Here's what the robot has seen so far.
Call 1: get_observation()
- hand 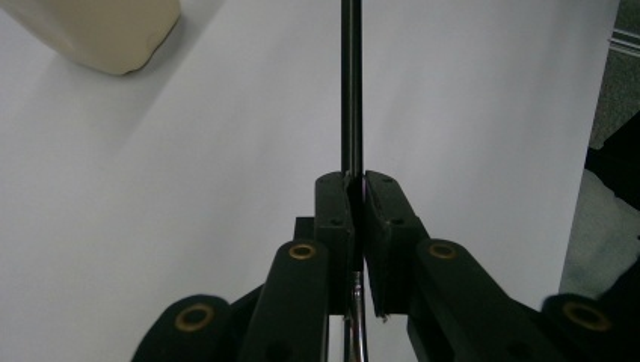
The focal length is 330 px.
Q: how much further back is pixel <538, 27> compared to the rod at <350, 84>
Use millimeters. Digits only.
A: 136
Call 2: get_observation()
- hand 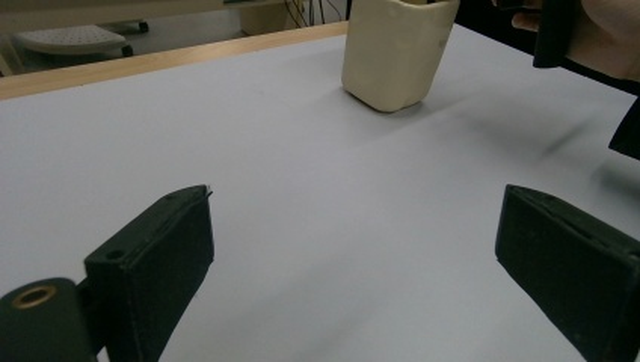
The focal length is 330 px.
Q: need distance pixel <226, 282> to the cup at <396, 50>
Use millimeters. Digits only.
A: 238
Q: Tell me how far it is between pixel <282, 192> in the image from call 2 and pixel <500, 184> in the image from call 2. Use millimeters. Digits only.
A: 187
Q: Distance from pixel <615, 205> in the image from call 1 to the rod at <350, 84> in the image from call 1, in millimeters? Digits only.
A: 333
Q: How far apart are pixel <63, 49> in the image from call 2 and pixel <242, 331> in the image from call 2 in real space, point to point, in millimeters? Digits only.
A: 1795
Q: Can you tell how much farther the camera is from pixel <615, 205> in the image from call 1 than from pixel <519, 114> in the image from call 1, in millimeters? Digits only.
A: 85
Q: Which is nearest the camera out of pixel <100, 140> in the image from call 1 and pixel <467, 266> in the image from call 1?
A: pixel <467, 266> in the image from call 1
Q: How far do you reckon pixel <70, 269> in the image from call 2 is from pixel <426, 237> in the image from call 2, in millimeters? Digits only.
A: 225
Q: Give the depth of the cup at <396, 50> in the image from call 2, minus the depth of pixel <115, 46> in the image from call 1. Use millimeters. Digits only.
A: 86
